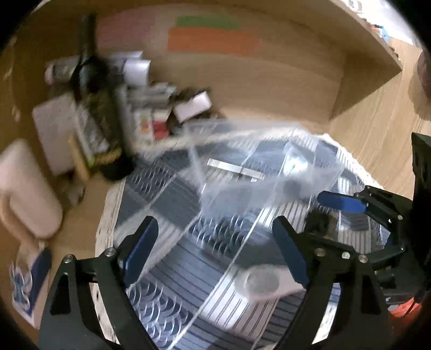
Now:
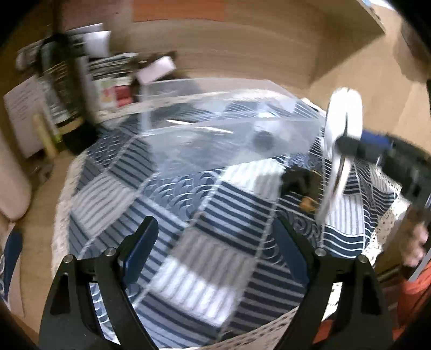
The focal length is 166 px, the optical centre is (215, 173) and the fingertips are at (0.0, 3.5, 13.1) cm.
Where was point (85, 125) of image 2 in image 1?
[123, 154]
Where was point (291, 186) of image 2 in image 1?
[313, 228]
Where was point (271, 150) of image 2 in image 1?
[297, 194]
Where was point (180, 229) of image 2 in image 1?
[224, 266]
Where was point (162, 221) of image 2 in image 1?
[208, 260]
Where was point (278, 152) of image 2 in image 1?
[303, 195]
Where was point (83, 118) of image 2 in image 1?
[121, 148]
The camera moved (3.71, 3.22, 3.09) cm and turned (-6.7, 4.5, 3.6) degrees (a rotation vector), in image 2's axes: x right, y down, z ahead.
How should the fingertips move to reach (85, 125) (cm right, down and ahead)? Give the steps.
Match in image 1: (123, 154)
Lens distortion: too large to triangulate
Estimated depth ≈ 20.5 cm
Right of the camera ≈ -21.8 cm
Down from the camera ≈ -8.2 cm
Offset = (right, down, depth) - fingertips = (-21.8, -8.2, 20.5) - (0.0, 3.5, 13.1) = (-21.8, -11.7, 7.4) cm
Would the fingertips close on that exact spot? no
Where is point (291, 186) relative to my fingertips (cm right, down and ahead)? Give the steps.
Match in image 1: (313, 228)
Lens distortion: too large to triangulate
Estimated depth ≈ 20.0 cm
Right of the camera ≈ 9.9 cm
Down from the camera ≈ 1.6 cm
Offset = (right, down, depth) - fingertips = (9.9, 1.6, 20.0) - (0.0, 3.5, 13.1) = (9.9, -1.9, 6.9) cm
Would the fingertips close on that exact spot? no
